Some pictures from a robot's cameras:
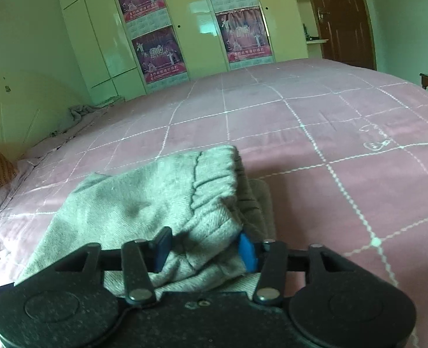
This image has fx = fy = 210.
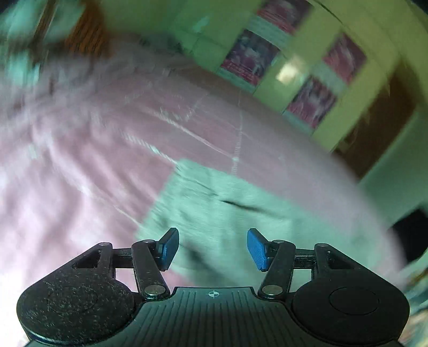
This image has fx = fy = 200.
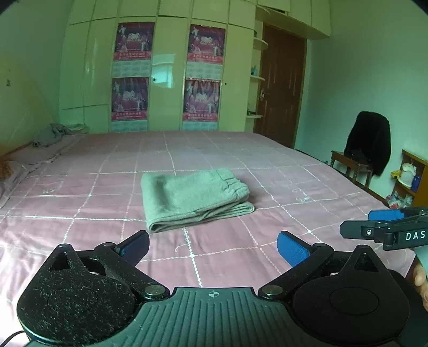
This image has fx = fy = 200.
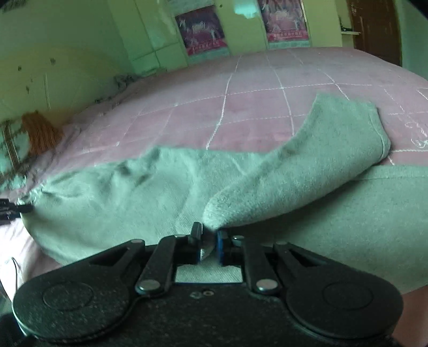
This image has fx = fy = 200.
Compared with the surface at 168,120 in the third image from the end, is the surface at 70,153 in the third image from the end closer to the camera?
yes
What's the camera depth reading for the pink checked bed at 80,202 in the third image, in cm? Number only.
54.8
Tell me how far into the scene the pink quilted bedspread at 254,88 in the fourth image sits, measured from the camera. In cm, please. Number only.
50.7
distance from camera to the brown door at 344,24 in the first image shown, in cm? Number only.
171.6
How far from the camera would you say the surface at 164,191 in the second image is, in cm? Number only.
26.3
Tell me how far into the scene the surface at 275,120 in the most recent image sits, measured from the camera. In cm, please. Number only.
37.0
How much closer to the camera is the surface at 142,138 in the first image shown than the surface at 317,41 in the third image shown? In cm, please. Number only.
177.6
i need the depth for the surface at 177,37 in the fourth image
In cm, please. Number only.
153.6
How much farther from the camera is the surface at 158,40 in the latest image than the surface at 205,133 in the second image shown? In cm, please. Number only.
111.0
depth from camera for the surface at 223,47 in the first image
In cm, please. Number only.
161.8
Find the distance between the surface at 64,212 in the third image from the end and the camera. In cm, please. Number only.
16.1
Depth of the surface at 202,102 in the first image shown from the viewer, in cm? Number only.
65.8
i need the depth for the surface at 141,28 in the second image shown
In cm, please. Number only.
94.1
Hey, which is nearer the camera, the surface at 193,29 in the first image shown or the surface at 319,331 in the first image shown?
surface at 319,331 in the first image shown
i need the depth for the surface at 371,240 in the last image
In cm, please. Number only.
15.0
